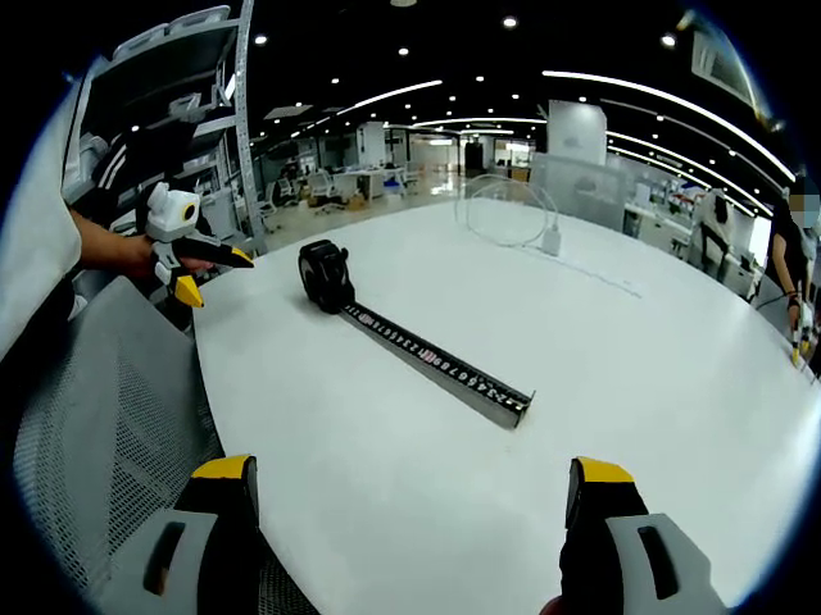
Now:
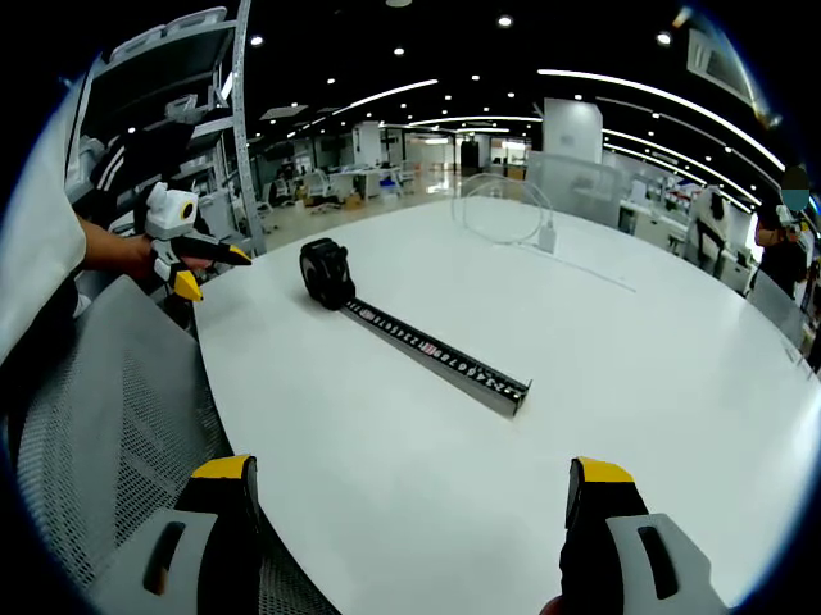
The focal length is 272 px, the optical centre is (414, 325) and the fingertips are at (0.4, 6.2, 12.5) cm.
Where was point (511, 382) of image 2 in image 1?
[513, 393]
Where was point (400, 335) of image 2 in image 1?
[400, 341]
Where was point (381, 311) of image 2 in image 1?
[380, 316]
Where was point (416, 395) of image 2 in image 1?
[414, 404]
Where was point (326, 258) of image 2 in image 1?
[324, 260]
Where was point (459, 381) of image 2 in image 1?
[460, 390]
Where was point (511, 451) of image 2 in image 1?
[512, 462]
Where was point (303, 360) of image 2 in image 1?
[300, 365]
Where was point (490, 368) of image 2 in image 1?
[492, 378]
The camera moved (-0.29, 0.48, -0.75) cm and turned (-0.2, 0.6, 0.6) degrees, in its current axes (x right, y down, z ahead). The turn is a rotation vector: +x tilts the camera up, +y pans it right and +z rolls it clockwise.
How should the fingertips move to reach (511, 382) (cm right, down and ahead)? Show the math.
Match in image 1: (513, 393)
Lens distortion: small
With the camera's turn undone = (513, 393) rotated by (0.2, -0.6, -0.6) degrees = (510, 391)
Disparity in y = 391 − 382 = 9 px, too small to triangulate
Depth ≈ 21.4 cm
Right of the camera ≈ 8.0 cm
Down from the camera ≈ 4.7 cm
From the fingertips = (right, down, depth) − fingertips = (8.0, 4.7, 21.4) − (0.4, 6.2, 12.5) = (7.6, -1.5, 8.9) cm
If I closed now, would that point be between the fingertips? no
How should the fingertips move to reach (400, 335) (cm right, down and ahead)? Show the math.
Match in image 1: (400, 341)
Lens distortion: small
With the camera's turn undone = (400, 341) rotated by (0.2, -0.6, -0.6) degrees = (397, 340)
Disparity in y = 340 − 335 = 5 px, too small to triangulate
Depth ≈ 28.2 cm
Right of the camera = (x − centre x) × depth / focal length = (400 − 414) × 28.2 / 272 = -1.5 cm
Down from the camera = (y − centre y) × depth / focal length = (335 − 325) × 28.2 / 272 = 1.0 cm
From the fingertips = (right, down, depth) − fingertips = (-1.5, 1.0, 28.2) − (0.4, 6.2, 12.5) = (-1.9, -5.2, 15.7) cm
If I closed now, would that point be between the fingertips? no
